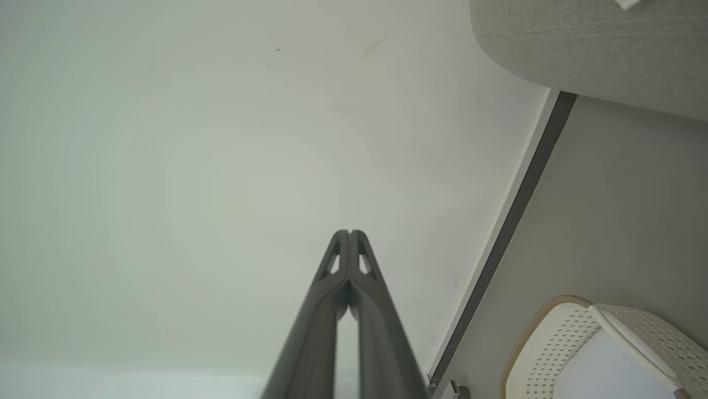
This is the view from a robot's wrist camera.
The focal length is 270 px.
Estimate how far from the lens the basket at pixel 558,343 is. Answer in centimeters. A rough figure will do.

46 centimeters

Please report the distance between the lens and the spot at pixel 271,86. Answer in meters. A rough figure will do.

0.50 meters

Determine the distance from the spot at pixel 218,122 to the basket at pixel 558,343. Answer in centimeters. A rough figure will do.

74 centimeters

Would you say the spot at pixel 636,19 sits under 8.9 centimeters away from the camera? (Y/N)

N

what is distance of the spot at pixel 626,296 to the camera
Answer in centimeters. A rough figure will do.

43 centimeters

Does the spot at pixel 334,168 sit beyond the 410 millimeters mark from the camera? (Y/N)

Y

